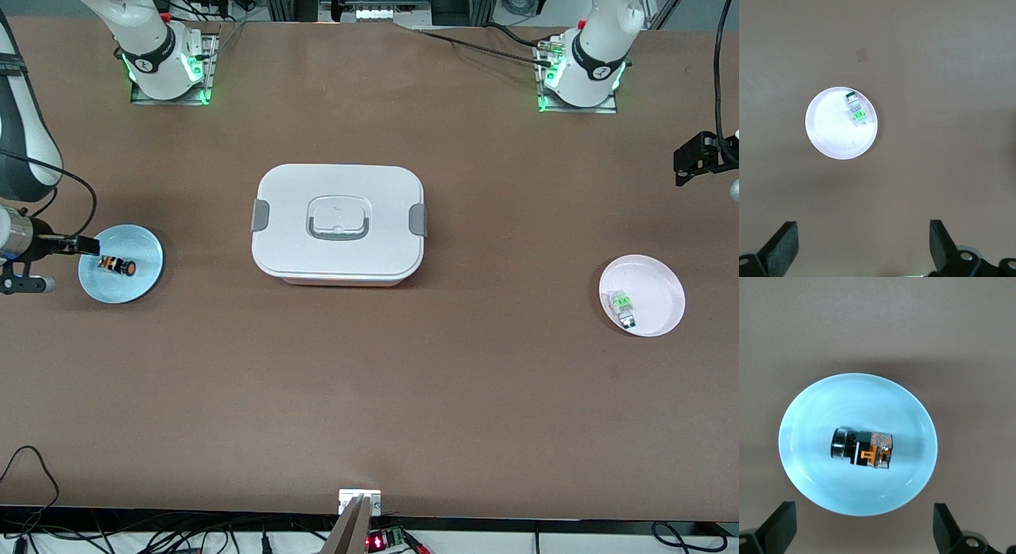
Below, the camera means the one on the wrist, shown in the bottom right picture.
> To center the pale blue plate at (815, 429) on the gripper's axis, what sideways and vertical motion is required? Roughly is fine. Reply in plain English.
7 centimetres to the left and 4 centimetres up in the gripper frame.
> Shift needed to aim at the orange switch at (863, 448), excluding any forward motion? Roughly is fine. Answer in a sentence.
Move 1 centimetre to the left and 2 centimetres up to align with the orange switch at (863, 448).
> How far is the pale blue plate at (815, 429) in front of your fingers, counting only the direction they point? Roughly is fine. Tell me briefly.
12 centimetres ahead.
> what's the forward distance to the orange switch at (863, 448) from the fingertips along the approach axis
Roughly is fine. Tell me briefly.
Approx. 9 centimetres.
